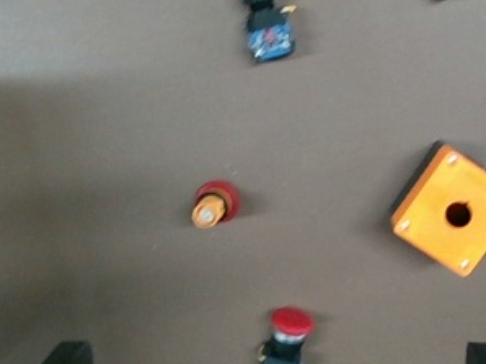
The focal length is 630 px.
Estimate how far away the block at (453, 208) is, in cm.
49.9
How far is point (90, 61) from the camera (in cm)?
54.3
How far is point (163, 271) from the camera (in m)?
0.575
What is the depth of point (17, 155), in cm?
55.9
